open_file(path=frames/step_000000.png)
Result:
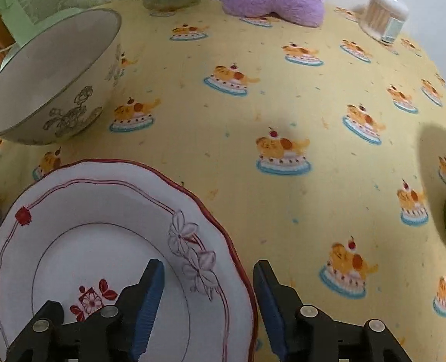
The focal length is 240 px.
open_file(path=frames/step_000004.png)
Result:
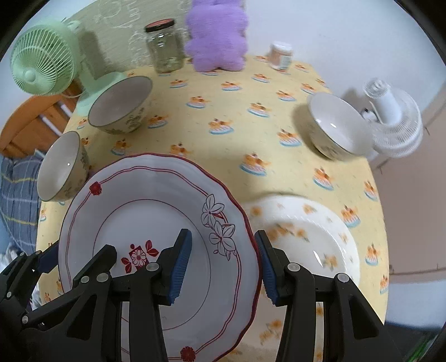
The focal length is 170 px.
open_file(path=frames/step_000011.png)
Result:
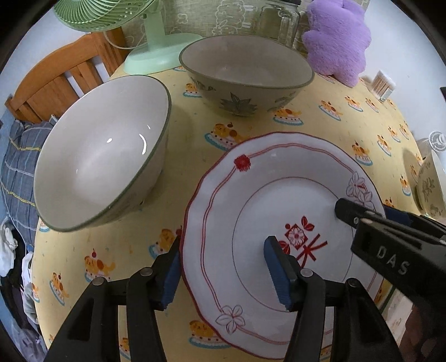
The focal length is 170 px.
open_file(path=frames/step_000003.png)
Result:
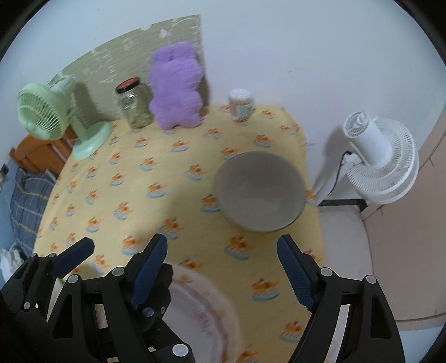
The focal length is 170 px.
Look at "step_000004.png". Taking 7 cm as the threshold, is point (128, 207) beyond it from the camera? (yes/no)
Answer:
Yes
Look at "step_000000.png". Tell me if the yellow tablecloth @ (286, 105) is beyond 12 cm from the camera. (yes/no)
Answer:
Yes
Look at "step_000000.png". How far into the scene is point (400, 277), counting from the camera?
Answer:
Roughly 12.1 cm from the viewpoint.
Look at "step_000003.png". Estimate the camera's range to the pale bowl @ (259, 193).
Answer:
Estimated at 26.9 cm.
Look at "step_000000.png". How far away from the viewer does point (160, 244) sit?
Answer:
Around 11.8 cm.
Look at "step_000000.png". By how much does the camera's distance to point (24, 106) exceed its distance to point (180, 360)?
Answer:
4.3 cm more distance.
